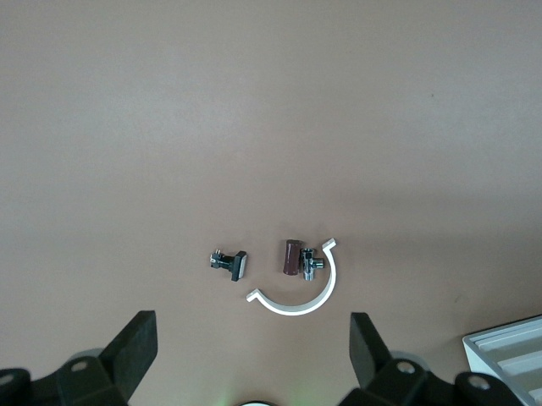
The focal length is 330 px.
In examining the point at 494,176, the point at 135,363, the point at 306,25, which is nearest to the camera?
the point at 135,363

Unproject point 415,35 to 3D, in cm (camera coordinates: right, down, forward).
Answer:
(23.8, -28.9, 54.7)

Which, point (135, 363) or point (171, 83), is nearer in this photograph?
point (135, 363)

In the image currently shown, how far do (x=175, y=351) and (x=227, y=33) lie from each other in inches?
24.11

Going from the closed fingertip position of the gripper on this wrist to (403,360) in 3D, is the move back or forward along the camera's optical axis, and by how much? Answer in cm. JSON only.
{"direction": "back", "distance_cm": 5.4}

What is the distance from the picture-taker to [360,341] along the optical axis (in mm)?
132

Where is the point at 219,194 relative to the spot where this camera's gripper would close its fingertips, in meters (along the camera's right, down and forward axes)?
(-0.089, -0.084, 0.441)

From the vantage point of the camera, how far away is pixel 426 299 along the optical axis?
0.629m

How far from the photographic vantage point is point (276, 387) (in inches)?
26.47

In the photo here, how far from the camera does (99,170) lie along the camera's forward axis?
0.603 metres

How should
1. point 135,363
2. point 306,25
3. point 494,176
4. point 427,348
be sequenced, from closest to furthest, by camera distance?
1. point 135,363
2. point 306,25
3. point 494,176
4. point 427,348

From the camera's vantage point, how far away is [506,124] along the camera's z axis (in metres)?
0.569

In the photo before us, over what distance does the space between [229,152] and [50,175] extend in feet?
1.114

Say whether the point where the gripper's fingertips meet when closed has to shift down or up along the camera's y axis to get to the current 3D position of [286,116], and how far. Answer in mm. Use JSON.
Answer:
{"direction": "up", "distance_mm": 221}

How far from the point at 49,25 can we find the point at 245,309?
0.616m

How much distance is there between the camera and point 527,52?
54.7 cm

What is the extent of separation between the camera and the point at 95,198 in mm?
613

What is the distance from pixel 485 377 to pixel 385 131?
0.531 metres

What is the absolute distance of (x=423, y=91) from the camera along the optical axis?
563 mm

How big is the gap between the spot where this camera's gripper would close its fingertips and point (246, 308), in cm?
50.0

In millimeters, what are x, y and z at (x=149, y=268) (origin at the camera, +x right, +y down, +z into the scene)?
(-241, 120, 634)

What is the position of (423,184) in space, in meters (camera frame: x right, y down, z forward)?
(0.270, -0.040, 0.591)

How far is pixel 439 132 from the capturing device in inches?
22.60

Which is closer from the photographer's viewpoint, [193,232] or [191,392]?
[193,232]

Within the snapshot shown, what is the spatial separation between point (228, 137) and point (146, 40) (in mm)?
215

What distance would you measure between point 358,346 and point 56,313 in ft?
2.368
